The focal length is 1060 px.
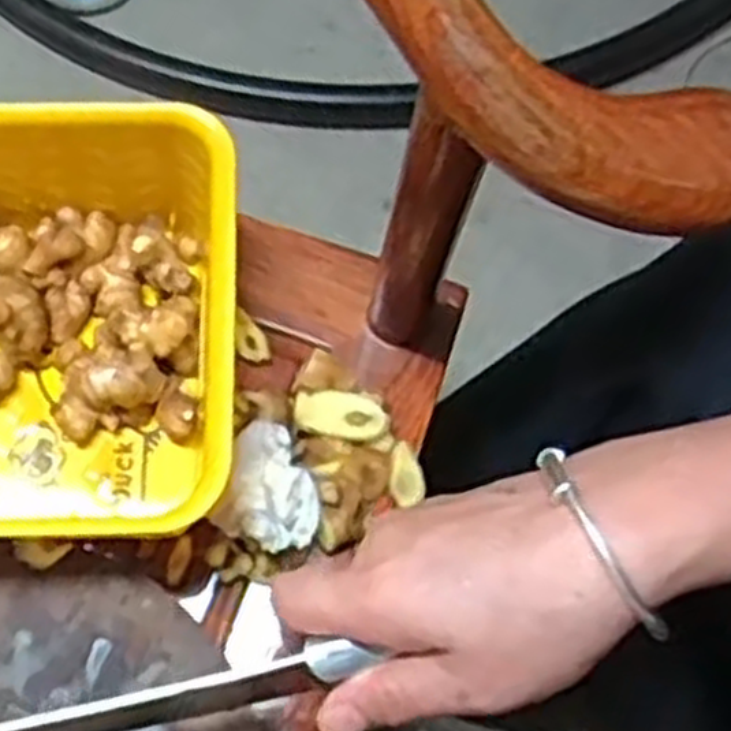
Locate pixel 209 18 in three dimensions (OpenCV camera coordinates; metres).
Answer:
(-0.173, -0.387, 1.131)

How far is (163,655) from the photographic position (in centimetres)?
45.8

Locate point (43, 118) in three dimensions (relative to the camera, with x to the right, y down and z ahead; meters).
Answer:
(-0.154, -0.119, 0.481)

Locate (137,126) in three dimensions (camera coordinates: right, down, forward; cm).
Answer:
(-10.9, -11.5, 48.6)

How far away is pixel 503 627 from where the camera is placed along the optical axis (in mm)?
345

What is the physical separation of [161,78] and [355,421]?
0.642 m

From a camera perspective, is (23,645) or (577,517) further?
(23,645)

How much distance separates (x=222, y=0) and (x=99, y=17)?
13.8cm

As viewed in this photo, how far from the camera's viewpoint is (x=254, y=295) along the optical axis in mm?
567

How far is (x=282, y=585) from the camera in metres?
0.377

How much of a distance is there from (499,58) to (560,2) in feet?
2.864

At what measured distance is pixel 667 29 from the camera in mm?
1070

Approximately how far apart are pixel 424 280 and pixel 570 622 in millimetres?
248

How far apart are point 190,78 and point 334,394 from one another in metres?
0.624

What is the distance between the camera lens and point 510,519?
36.0cm

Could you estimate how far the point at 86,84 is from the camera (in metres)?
1.063

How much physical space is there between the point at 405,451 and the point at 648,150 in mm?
217

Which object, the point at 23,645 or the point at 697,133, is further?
the point at 23,645

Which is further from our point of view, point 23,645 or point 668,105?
point 23,645

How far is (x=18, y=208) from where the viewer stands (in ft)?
1.759

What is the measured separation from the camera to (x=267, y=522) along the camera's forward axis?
48.3cm
